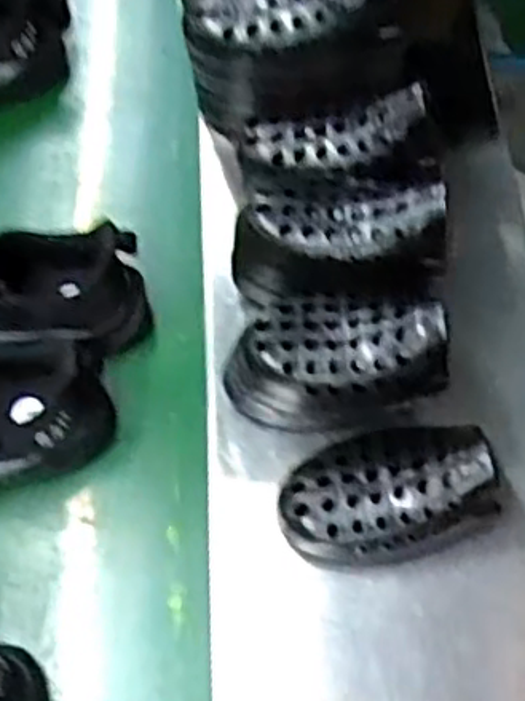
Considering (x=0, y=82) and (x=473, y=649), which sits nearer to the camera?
(x=473, y=649)

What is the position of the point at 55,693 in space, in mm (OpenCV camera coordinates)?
(-124, 204, 575)

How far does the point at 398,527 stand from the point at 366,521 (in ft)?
0.060

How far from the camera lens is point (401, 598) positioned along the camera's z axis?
1.855 ft

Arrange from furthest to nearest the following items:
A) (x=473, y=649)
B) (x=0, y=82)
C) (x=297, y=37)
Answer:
(x=0, y=82)
(x=297, y=37)
(x=473, y=649)

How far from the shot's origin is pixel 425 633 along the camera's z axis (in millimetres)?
554

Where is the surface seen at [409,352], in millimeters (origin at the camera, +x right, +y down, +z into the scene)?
(83, 0, 541)

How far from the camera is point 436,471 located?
0.550m

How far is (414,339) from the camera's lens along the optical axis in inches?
21.42

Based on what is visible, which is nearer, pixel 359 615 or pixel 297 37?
pixel 359 615

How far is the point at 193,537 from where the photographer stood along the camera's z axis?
611 millimetres

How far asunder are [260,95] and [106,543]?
12.84 inches

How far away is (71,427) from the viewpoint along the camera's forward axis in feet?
2.015

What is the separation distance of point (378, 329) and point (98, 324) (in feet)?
0.677

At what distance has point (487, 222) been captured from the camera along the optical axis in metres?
0.683

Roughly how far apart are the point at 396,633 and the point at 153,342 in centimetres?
25.6

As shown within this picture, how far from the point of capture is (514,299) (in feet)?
2.093

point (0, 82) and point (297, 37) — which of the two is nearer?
point (297, 37)

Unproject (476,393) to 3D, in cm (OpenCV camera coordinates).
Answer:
(13.8, 2.7, 62.3)

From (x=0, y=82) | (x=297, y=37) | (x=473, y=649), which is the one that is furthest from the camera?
(x=0, y=82)

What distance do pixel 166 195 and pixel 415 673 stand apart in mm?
389

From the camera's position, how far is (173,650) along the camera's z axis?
0.582m

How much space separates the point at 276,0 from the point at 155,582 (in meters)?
0.383
